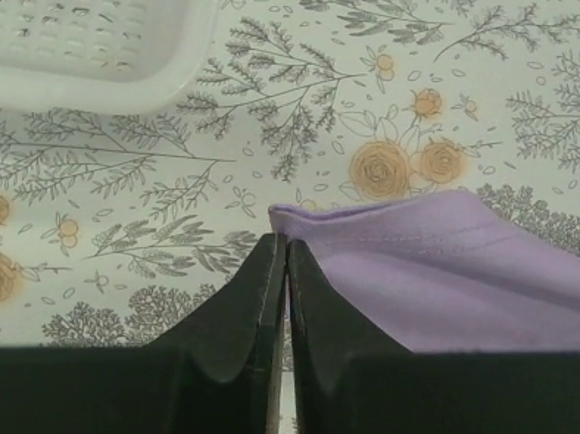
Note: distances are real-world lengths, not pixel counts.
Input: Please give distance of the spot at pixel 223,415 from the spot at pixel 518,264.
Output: 30.8 centimetres
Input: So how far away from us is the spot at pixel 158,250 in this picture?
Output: 34.3 centimetres
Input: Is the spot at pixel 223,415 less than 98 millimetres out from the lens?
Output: Yes
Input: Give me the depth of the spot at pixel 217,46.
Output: 35.5 centimetres
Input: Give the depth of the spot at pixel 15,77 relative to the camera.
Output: 23.7 centimetres
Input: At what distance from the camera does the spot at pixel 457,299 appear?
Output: 32.9 centimetres
